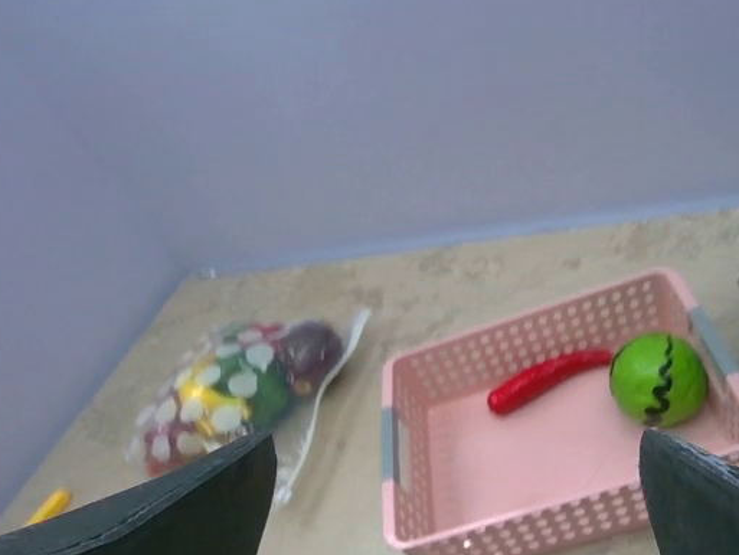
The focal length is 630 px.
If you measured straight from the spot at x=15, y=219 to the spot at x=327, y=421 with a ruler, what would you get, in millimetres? 550 millimetres
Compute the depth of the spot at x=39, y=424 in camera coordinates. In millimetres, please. 936 millimetres
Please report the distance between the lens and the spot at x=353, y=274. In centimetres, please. 93.6 centimetres
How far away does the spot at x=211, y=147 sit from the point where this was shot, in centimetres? 95.4 centimetres
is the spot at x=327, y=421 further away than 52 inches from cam no
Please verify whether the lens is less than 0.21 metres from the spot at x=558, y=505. no
